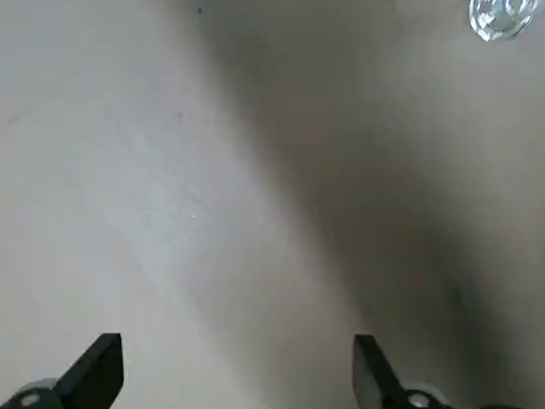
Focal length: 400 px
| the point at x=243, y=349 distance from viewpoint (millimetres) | 448 |
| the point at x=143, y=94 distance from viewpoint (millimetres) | 347 |
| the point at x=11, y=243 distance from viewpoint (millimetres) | 378 |
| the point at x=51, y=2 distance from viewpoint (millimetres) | 316 |
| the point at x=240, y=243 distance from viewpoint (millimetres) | 404 |
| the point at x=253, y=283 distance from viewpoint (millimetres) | 421 |
